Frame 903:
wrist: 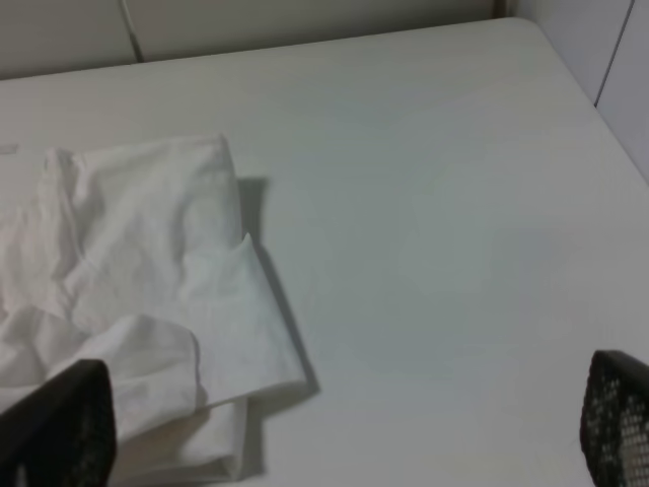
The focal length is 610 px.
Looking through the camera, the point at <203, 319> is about 42.0 cm away.
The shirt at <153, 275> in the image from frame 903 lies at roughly 45.6 cm from the camera.
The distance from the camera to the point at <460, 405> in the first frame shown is 38.7 cm.
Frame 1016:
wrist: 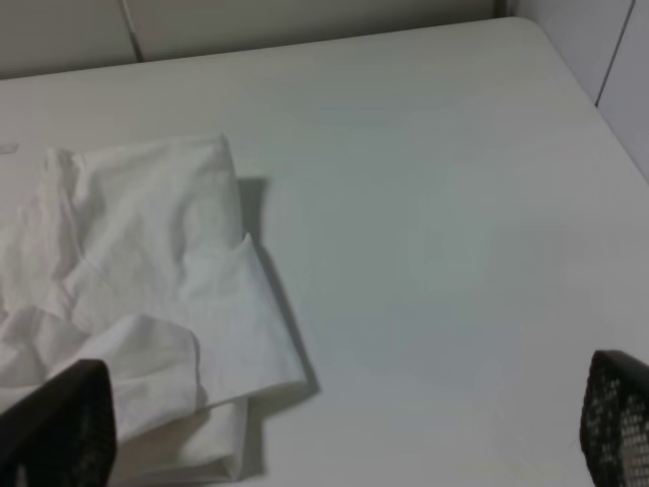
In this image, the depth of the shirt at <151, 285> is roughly 45.3 cm.
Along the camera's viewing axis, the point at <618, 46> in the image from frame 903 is 52.0 cm out.
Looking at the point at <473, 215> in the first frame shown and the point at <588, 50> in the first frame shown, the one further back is the point at <588, 50> in the first frame shown.
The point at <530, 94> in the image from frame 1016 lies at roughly 58.5 cm from the camera.
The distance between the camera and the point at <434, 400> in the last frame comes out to 39.0 cm.
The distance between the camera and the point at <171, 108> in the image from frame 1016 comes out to 62.5 cm.
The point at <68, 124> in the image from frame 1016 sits 62.2 cm from the camera.
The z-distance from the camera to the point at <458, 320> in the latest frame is 42.8 cm.
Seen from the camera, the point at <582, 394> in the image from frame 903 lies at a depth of 38.6 cm.
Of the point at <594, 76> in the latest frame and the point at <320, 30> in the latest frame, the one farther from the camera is the point at <320, 30> in the latest frame.
